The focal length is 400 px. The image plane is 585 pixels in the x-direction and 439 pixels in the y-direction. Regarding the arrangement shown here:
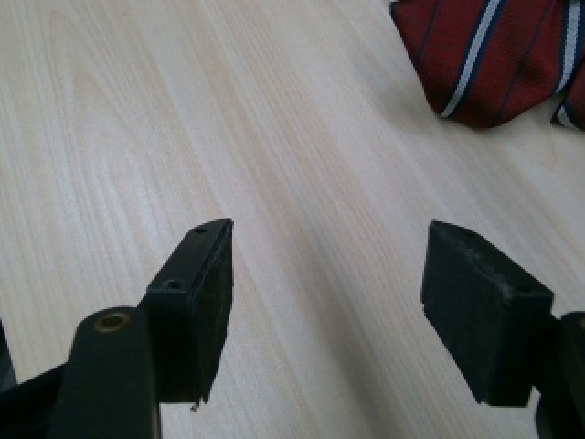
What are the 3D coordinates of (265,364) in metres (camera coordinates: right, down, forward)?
(-0.010, 0.057, 0.156)

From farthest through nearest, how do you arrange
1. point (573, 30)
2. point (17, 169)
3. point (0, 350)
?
point (0, 350) → point (17, 169) → point (573, 30)

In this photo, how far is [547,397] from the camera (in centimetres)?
6.9

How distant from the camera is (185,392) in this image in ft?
0.242

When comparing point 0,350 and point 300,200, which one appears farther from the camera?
point 0,350

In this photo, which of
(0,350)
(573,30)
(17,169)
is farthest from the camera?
(0,350)

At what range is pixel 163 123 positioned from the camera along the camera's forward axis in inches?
7.24

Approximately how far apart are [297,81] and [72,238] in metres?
0.123

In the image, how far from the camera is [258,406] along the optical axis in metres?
0.153

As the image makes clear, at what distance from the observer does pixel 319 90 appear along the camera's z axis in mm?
180

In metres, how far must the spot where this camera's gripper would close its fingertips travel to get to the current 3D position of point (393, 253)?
0.059

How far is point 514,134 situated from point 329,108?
0.259 ft

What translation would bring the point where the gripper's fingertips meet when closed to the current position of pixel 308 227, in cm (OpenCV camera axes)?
(-0.2, -0.3, 5.4)

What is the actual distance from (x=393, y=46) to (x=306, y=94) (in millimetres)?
46

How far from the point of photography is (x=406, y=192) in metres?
0.166

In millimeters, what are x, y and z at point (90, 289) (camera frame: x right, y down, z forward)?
(-87, 30, 170)

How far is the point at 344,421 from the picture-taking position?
14.9cm

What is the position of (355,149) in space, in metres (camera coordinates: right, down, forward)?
(0.027, -0.030, 0.172)

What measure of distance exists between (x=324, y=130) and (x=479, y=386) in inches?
4.83

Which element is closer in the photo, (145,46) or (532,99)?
(532,99)

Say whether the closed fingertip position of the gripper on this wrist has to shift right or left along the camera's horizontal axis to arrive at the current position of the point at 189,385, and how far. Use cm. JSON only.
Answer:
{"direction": "left", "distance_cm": 2.7}

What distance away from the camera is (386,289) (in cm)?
15.8

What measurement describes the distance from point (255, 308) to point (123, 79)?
12.7 cm

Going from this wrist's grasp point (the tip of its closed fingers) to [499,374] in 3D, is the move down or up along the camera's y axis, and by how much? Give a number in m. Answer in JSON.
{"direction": "down", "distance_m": 0.023}

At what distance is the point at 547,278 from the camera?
15.4cm

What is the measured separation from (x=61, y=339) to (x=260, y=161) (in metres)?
0.113
